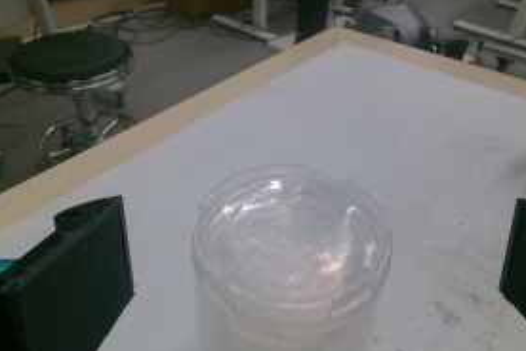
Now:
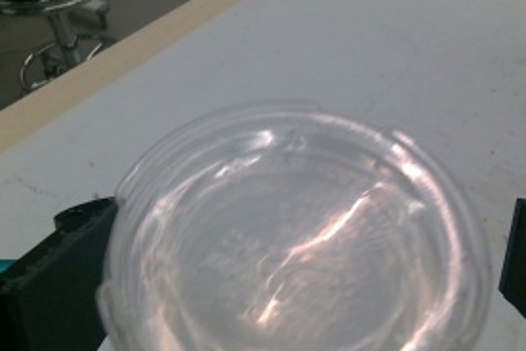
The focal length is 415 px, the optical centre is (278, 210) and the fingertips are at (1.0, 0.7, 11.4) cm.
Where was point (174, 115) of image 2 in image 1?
[190, 183]
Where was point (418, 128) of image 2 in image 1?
[398, 201]
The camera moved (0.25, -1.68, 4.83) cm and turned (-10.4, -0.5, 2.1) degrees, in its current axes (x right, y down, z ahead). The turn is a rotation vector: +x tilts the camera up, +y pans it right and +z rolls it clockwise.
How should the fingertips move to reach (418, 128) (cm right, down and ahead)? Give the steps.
In image 1: (398, 201)
Lens distortion: small
With the camera's turn undone = (398, 201) rotated by (10.4, 0.5, -2.1) degrees = (403, 120)
Disparity in x = 403 - 418 = -15 px
Pixels from centre = 403 - 278 = 125 px
Depth = (focal length * move right - pixels from centre * move ahead) / disparity = (415 * 0.25 - 125 * 4.83) / (-15) = (103.75 - 603.75) / (-15) = -500 / (-15) = 33.3 cm
Right of the camera = (x - centre x) * depth / focal length = (418 - 278) * 33.3 / 415 = 11.2 cm
Down from the camera = (y - centre y) * depth / focal length = (128 - 210) * 33.3 / 415 = -6.6 cm
Offset = (right, down, depth) - fingertips = (11.2, -6.6, 33.3) - (1.0, 0.7, 11.4) = (10.2, -7.3, 21.9) cm
Is that point where the fingertips would close? no
